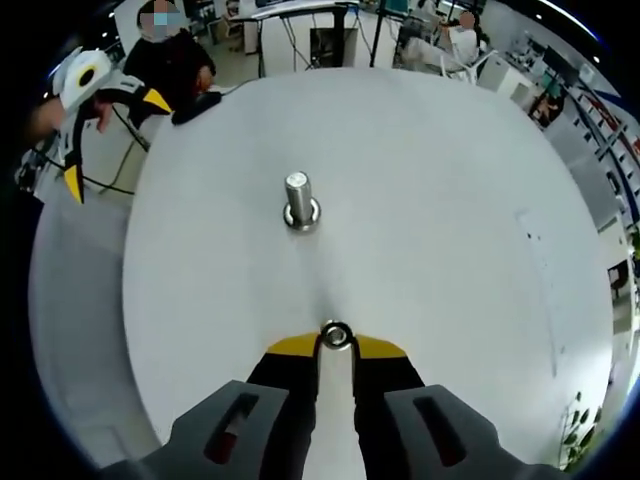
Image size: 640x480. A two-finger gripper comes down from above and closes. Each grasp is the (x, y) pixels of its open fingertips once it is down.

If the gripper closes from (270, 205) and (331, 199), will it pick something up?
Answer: Yes

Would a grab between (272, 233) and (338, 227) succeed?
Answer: No

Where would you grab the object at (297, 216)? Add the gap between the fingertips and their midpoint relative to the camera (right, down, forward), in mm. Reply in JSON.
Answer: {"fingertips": [[277, 205], [323, 197]], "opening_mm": 41, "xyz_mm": [-23, -38, 182]}

